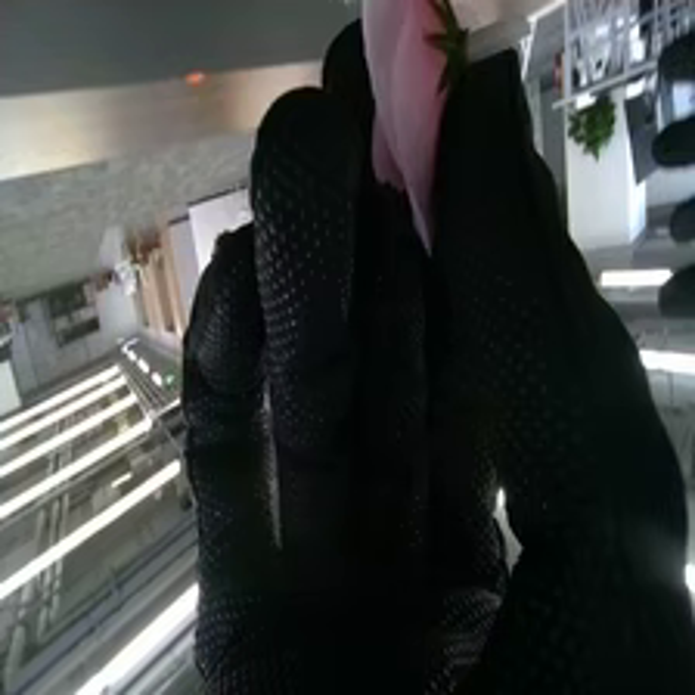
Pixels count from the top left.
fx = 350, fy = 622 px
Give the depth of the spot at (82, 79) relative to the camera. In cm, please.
Somewhere near 21.1 cm.

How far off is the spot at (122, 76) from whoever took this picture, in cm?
22.5 cm or so.

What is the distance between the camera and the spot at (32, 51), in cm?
It's roughly 18.6 cm from the lens.

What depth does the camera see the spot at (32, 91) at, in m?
That's 0.200 m.

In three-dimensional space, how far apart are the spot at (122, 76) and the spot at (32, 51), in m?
Approximately 0.046 m.

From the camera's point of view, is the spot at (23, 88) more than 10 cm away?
yes

